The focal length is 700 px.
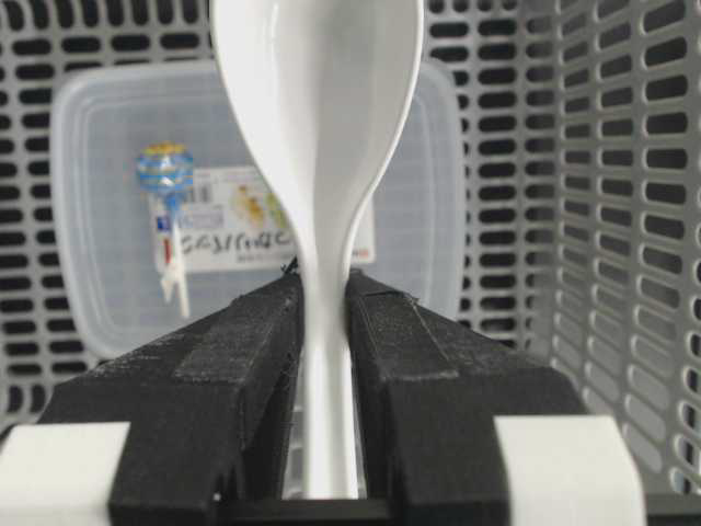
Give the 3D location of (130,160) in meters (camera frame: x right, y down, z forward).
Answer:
(-0.106, -0.050, 0.358)

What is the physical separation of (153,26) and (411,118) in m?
0.162

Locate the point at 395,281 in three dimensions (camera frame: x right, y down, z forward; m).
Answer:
(0.031, 0.012, 0.375)

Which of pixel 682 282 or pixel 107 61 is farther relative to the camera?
pixel 107 61

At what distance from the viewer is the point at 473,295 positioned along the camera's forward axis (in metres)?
0.449

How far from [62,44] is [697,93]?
0.336 meters

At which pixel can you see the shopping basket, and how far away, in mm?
[613,218], 383 mm

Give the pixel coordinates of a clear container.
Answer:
[99, 218]

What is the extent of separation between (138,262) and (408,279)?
0.470 feet

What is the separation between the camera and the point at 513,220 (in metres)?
0.449

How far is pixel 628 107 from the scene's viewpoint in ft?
1.138

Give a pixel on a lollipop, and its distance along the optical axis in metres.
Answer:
[164, 176], 0.335 metres

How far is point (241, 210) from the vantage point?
0.364 m

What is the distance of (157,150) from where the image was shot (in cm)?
33.3

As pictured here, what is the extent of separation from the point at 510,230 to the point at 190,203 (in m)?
0.207

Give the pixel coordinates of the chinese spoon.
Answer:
(319,119)

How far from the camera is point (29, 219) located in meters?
0.404

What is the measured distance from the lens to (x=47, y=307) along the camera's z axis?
0.422 metres

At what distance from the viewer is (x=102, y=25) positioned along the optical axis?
40.2cm
